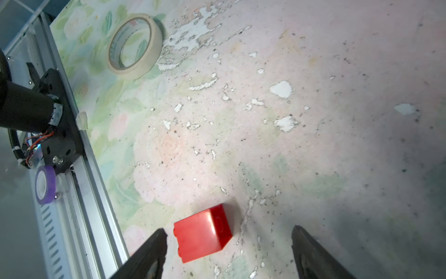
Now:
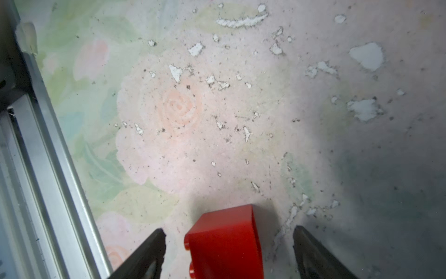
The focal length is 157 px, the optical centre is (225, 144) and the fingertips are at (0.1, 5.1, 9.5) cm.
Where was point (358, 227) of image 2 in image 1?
[296, 207]
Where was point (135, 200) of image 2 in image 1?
[147, 214]
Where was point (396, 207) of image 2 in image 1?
[320, 188]
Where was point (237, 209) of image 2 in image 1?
[212, 207]
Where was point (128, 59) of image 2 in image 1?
[139, 121]
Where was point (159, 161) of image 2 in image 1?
[161, 183]
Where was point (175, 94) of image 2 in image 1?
[168, 137]
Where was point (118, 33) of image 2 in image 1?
[132, 107]
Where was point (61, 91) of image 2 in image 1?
[101, 149]
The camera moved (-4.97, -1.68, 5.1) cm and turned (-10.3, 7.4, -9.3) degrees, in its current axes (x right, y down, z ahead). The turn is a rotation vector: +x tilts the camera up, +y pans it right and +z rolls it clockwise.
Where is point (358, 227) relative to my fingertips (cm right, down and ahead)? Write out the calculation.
In image 1: (296, 207)
Lens distortion: small
With the camera's turn undone = (296, 207) rotated by (10.3, -7.4, 9.3) degrees = (262, 182)
Disparity in x = 262 − 358 = -96 px
Pixels from centre = 262 − 225 = 37 px
Depth = (focal length × move right − pixels from centre × move ahead) / disparity = (157 × (-4.97) − 37 × 5.1) / (-96) = (-780.29 − 188.7) / (-96) = -968.99 / (-96) = 10.1 cm
Right of the camera ≈ 8.6 cm
Down from the camera ≈ 5.0 cm
Offset = (right, down, depth) − fingertips = (8.6, 5.0, 10.1) − (0.1, 5.1, 9.5) = (8.5, -0.1, 0.6) cm
Between the fingers? no
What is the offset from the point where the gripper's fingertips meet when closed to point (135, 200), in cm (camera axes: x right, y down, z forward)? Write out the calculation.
In image 1: (147, 214)
Lens distortion: small
With the camera's turn undone = (147, 214) rotated by (10.3, -7.4, 9.3) degrees = (117, 171)
Disparity in y = 171 − 200 = -29 px
Pixels from centre = 171 − 144 = 27 px
Depth = (focal length × move down − pixels from centre × move ahead) / disparity = (157 × (-1.68) − 27 × 5.1) / (-29) = (-263.76 − 137.7) / (-29) = -401.46 / (-29) = 13.8 cm
Right of the camera ≈ -7.9 cm
Down from the camera ≈ 4.6 cm
Offset = (right, down, depth) − fingertips = (-7.9, 4.6, 13.8) − (0.1, 5.1, 9.5) = (-8.0, -0.5, 4.3) cm
Between the fingers? no
